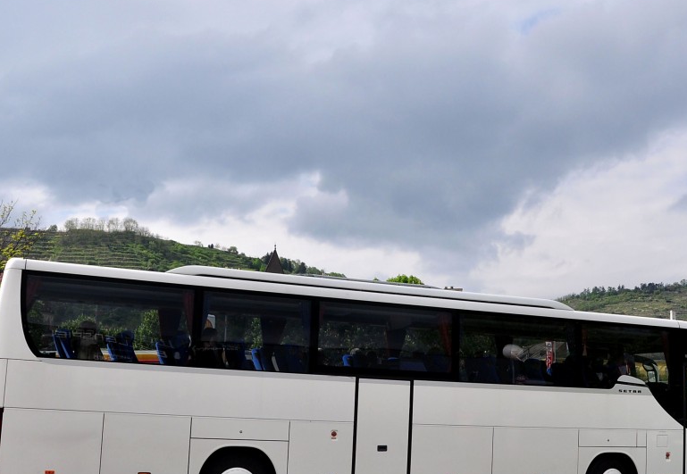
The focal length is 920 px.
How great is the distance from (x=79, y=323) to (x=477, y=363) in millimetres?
5969

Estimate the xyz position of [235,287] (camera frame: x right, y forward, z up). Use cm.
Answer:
(-152, 1310, -72)

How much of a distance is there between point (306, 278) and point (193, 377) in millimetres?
2256

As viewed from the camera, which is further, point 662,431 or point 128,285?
point 662,431

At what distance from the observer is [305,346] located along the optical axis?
13254 millimetres

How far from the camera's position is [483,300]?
1467cm

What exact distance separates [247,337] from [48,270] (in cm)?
277

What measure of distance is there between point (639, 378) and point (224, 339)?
7.35 m

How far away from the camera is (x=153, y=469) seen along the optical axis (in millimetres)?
12418

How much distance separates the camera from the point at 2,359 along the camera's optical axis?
11895mm

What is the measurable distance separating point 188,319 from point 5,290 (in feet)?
7.76

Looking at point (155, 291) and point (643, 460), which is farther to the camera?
point (643, 460)

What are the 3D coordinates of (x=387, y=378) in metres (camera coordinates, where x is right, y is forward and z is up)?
(0.65, 13.68, -2.10)

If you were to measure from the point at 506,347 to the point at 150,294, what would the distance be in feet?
18.4

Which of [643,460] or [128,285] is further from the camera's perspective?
[643,460]

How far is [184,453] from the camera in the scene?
12.5 metres

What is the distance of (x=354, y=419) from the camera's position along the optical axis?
13354 mm

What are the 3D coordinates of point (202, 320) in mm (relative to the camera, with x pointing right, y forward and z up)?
(-1946, 12861, -1153)

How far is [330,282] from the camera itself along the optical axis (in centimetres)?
1410

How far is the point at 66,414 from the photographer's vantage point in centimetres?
1215

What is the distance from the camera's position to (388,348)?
13.7m
